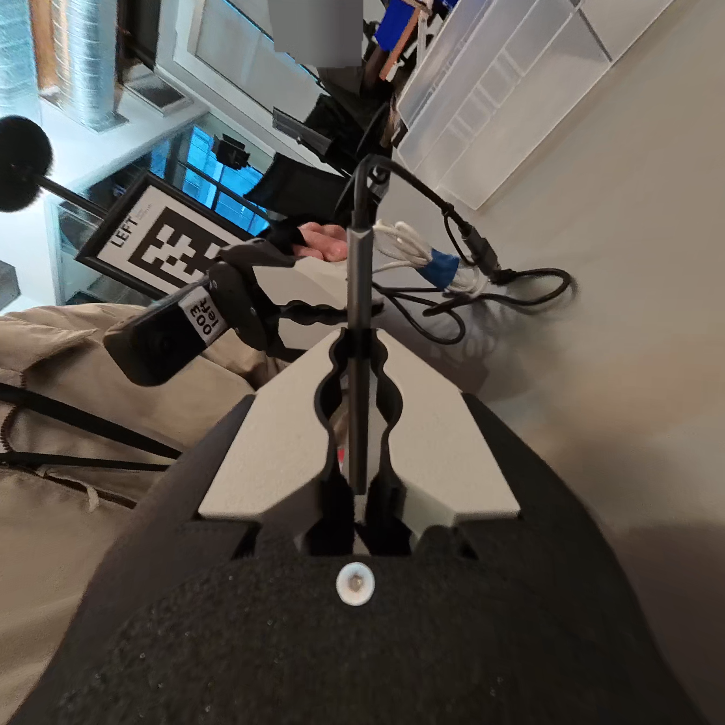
(1) Find the real distance, not the image one, between the spot at 562,26 and the spot at 584,360. Give it in meters.
Solution: 0.248
(2) What distance separates the spot at 183,490 from the camera in meters?
Solution: 0.068
(3) Do you think the spot at 562,26 or the spot at 573,439 is closer to the camera?
Solution: spot at 573,439
(4) The spot at 494,324 — depth in meters?
Solution: 0.229
(5) With the spot at 340,467 as zero, what's the depth of the spot at 14,2 in meters?
Solution: 1.642
